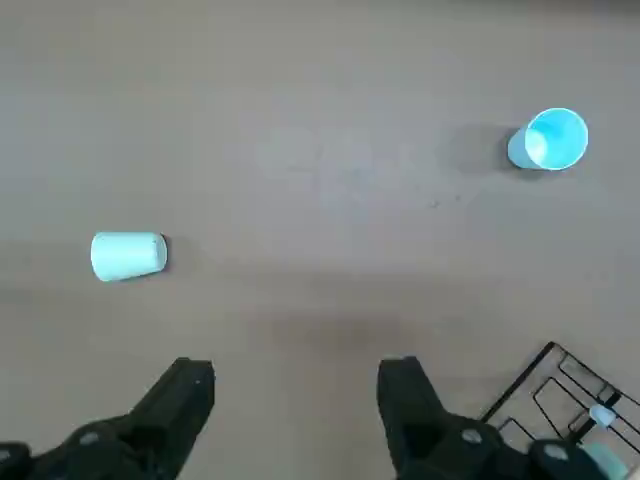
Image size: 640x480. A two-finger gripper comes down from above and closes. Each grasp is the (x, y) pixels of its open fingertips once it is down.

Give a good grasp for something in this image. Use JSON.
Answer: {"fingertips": [[526, 115], [542, 177]]}

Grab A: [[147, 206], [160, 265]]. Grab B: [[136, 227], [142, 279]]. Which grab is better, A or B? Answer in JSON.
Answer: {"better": "B", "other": "slips"}

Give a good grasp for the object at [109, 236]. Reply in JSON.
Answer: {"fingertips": [[123, 225], [130, 285]]}

